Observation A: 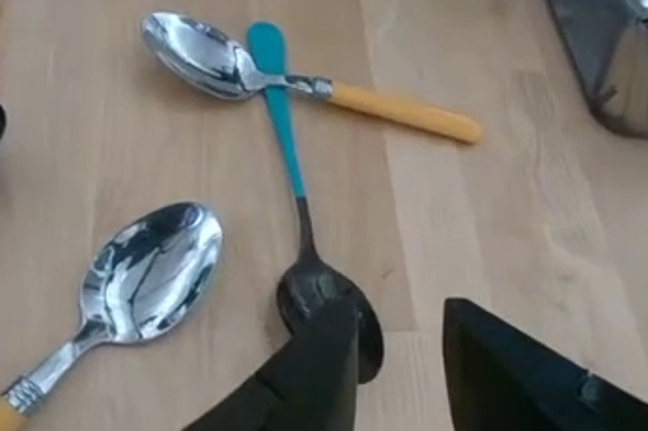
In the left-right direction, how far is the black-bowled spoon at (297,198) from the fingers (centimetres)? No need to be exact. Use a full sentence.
Laterally, the black-bowled spoon at (297,198) lies away from the gripper tips by 3cm left.
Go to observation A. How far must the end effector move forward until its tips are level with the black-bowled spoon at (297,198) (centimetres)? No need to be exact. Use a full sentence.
Ignoring sideways offset, the black-bowled spoon at (297,198) is ahead of the fingertips along the tool axis by 17cm.
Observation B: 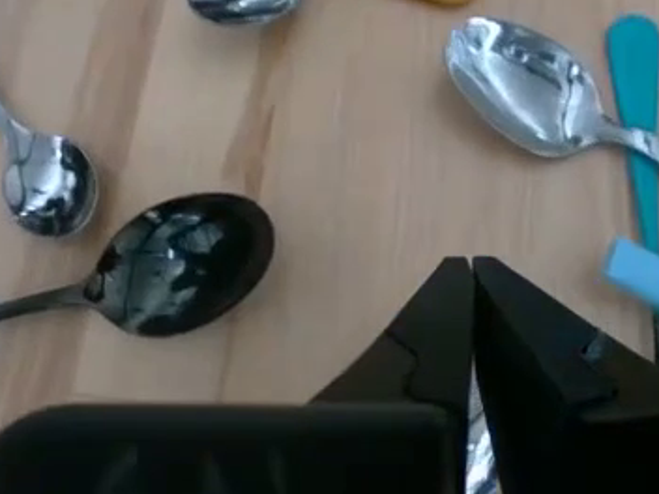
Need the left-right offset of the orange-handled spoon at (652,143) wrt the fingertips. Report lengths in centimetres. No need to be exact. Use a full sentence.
The arm's lateral step to align the jaws with the orange-handled spoon at (652,143) is 7cm right.
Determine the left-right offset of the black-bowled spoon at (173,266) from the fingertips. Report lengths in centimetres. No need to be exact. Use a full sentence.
The lateral shift required before the jaws line up with the black-bowled spoon at (173,266) is 8cm left.
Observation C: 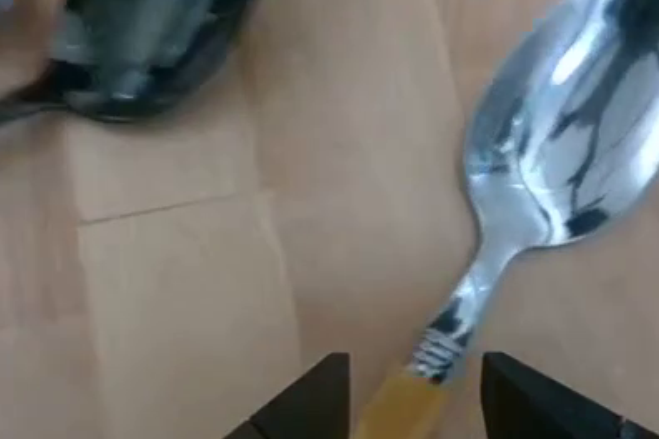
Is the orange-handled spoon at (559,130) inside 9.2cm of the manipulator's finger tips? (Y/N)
Y.
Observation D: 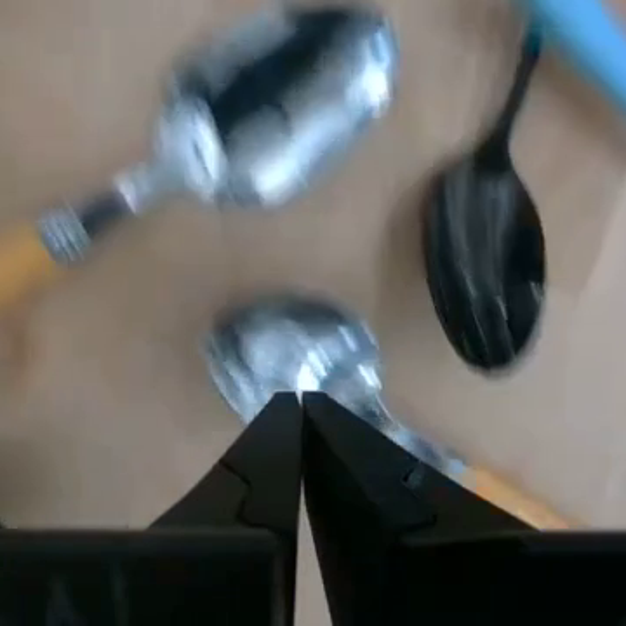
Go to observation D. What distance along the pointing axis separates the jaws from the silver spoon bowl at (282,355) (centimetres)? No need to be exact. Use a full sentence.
Looking down the gripper's axis, the fingertips are behind the silver spoon bowl at (282,355) by 3cm.
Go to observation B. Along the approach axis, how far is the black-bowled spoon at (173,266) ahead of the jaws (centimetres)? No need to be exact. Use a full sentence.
For the fingertips to be even with the black-bowled spoon at (173,266), the arm must advance 6cm.
